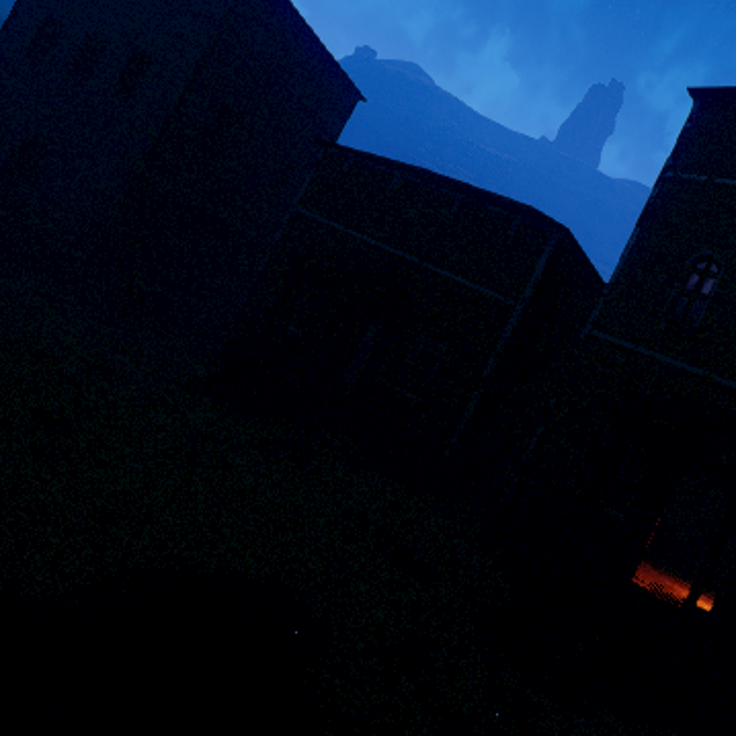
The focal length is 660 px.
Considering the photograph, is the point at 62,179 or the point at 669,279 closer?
the point at 669,279

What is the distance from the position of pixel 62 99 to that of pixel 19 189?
10.2ft

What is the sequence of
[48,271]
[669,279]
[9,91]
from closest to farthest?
[669,279] < [48,271] < [9,91]

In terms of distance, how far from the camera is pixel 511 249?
15.6 metres

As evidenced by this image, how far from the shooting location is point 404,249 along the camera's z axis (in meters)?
17.2

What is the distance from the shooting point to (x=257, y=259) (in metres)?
26.5

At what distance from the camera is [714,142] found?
1292cm

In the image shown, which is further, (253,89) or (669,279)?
(253,89)

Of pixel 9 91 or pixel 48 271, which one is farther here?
pixel 9 91

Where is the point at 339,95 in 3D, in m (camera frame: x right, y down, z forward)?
(-1.11, -10.94, 25.61)

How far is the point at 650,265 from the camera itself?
13.3m

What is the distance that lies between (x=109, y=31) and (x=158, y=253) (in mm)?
7100

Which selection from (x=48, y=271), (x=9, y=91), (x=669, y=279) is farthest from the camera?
(x=9, y=91)

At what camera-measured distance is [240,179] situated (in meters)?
23.5

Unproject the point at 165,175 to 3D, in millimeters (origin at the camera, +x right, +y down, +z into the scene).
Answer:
(-6017, -5917, 20441)

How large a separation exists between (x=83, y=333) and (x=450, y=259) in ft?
27.9

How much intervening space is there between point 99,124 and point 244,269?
7412mm

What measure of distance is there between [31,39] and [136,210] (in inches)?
292

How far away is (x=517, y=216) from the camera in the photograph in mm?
15496

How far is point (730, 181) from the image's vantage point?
1237 cm

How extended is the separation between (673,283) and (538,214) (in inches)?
168

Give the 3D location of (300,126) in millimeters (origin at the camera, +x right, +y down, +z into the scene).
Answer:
(-2501, -9238, 24666)

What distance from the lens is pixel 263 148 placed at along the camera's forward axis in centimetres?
2368
